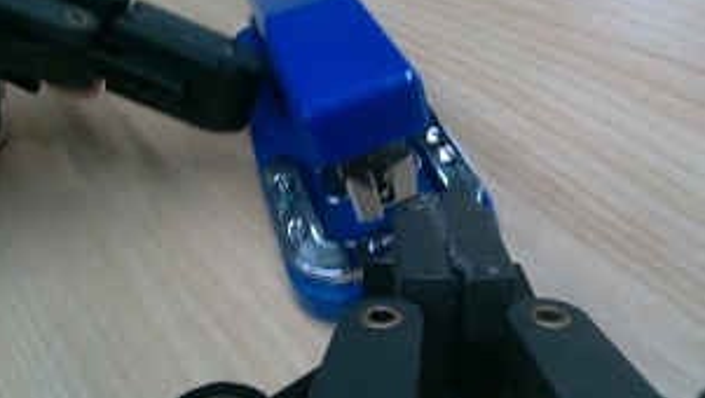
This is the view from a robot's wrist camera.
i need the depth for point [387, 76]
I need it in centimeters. 9.6
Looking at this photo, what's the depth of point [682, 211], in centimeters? 13.0
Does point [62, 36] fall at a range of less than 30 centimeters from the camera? yes
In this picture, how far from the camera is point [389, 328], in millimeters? 65
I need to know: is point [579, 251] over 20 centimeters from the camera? no
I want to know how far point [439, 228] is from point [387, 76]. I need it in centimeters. 3.1
